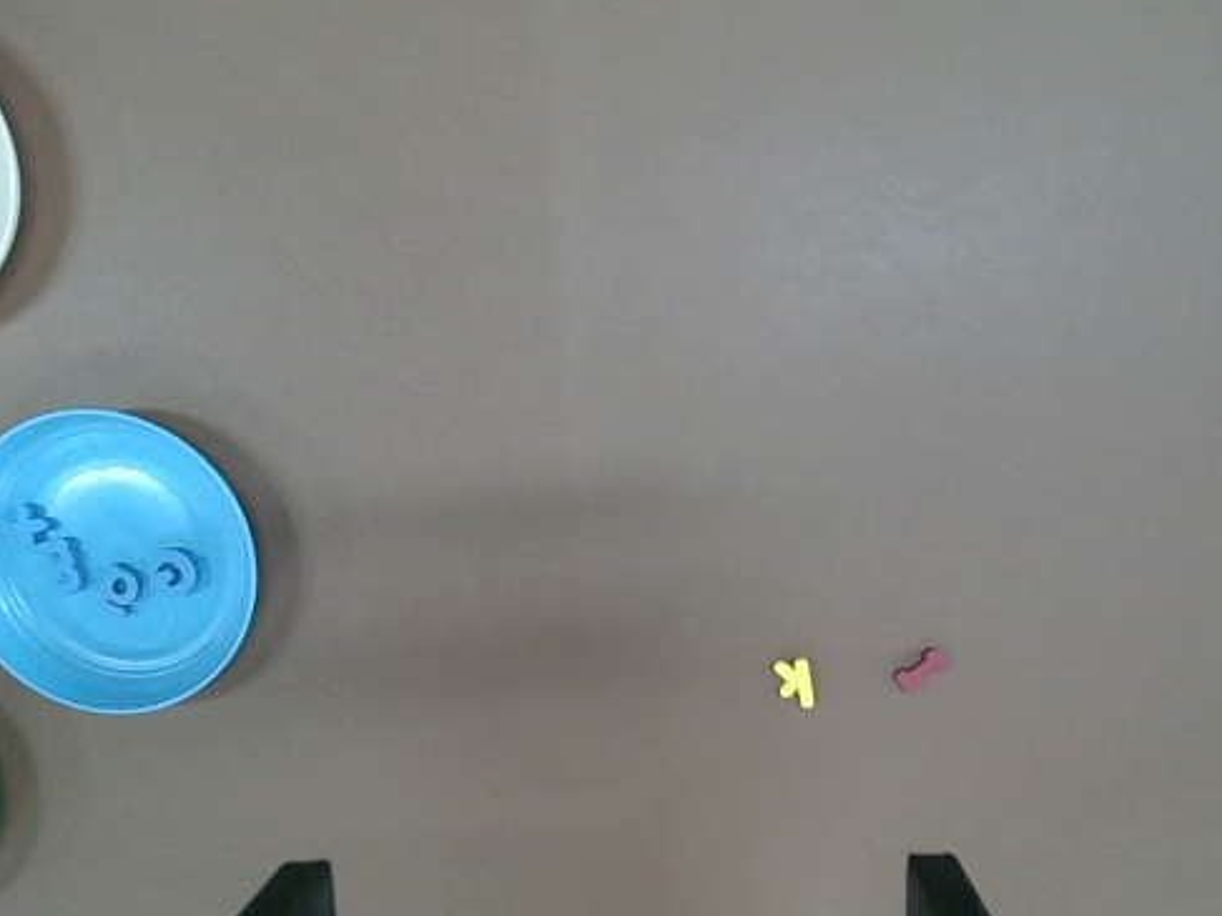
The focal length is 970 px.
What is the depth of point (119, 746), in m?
0.665
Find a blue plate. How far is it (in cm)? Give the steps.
Position in the image: (104, 553)
Opposite edges: (104, 410), (104, 711)
Size in pixels = 711 - 410 = 301 px
Real size ≈ 19.8 cm
Depth = focal length × real size / size in pixels = 970 × 19.8 / 301 = 63.8 cm
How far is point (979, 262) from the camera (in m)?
0.589
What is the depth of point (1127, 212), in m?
0.581
